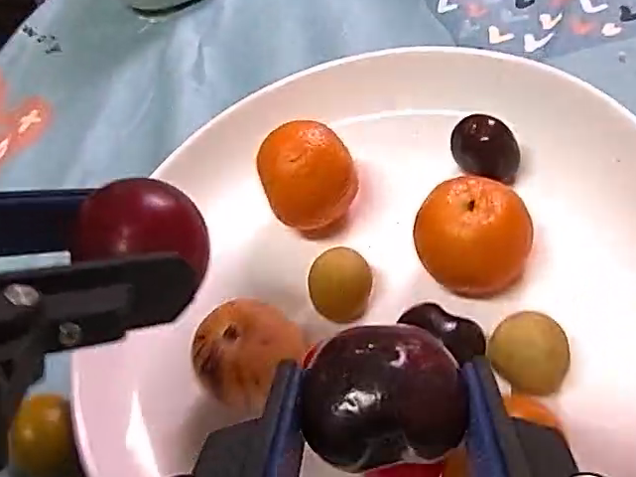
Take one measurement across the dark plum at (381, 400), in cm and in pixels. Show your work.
Real span ≈ 2.7 cm
Edge pixels: (370, 326), (392, 463)
Apparent span = √((392 - 370)² + (463 - 326)²) = 139 px
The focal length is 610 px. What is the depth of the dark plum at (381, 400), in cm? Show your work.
Distance from the camera = focal length · real span / apparent span = 610 · 2.7 / 139 = 11.8 cm
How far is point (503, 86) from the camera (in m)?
0.27
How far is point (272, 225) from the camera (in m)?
0.28
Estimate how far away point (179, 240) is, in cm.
14.9
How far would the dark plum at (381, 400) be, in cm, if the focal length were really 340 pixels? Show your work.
Distance from the camera = focal length · real span / apparent span = 340 · 2.7 / 139 = 6.6 cm
